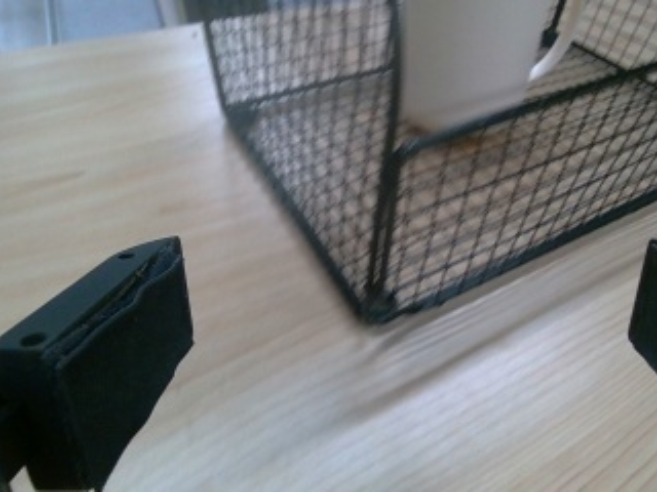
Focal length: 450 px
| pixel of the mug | x=467, y=54 |
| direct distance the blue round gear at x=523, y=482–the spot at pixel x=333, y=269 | not in this picture |
